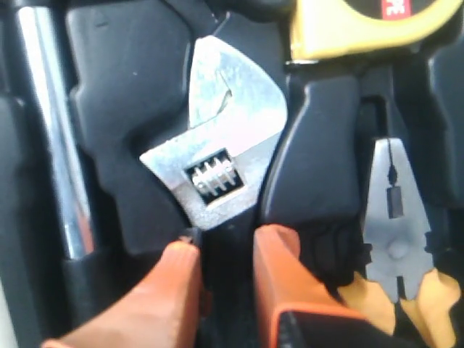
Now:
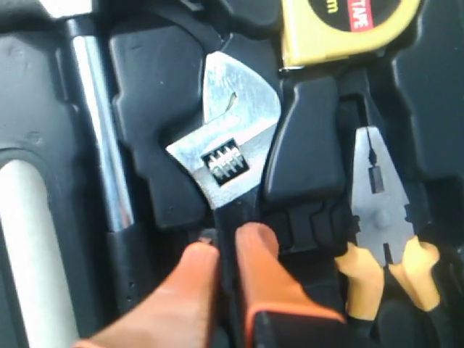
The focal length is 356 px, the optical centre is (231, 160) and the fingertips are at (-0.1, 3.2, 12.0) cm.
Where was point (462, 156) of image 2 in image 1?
out of view
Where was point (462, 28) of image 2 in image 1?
out of view
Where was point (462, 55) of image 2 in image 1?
out of view
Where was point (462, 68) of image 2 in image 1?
out of view
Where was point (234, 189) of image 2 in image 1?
[223, 210]
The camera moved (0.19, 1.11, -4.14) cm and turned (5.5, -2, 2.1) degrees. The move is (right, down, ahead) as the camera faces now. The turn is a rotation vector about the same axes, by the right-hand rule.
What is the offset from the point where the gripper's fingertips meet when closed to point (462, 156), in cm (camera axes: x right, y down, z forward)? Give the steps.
In image 1: out of view, so can't triangulate
Depth ≈ 14.4 cm
Right of the camera = (x - centre x) * depth / focal length = (462 - 231) * 14.4 / 356 = 9.3 cm
Down from the camera = (y - centre y) * depth / focal length = (156 - 160) * 14.4 / 356 = -0.2 cm
Offset = (right, down, depth) - fingertips = (9.3, -0.2, 14.4) - (-0.1, 3.2, 12.0) = (9.4, -3.4, 2.4) cm
Between the fingers? no
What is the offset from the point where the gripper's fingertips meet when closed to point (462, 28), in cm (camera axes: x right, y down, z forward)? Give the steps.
In image 1: out of view, so can't triangulate
Depth ≈ 14.3 cm
Right of the camera = (x - centre x) * depth / focal length = (462 - 231) * 14.3 / 356 = 9.3 cm
Down from the camera = (y - centre y) * depth / focal length = (28 - 160) * 14.3 / 356 = -5.3 cm
Offset = (right, down, depth) - fingertips = (9.3, -5.3, 14.3) - (-0.1, 3.2, 12.0) = (9.4, -8.5, 2.3) cm
Between the fingers? no
